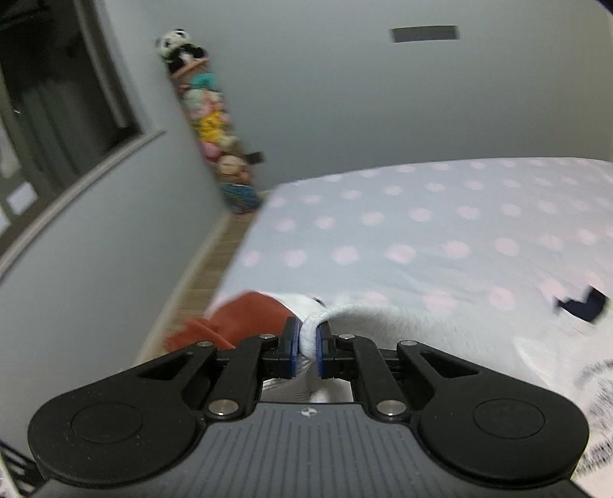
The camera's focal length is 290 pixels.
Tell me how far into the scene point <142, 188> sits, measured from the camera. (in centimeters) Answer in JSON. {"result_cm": 126.9}
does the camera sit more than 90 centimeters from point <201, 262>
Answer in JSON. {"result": true}
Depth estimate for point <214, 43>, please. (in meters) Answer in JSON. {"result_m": 1.324}
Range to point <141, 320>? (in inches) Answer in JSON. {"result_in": 49.0}
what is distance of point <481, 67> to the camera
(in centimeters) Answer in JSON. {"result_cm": 108.5}
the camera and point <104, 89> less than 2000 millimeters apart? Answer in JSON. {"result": true}
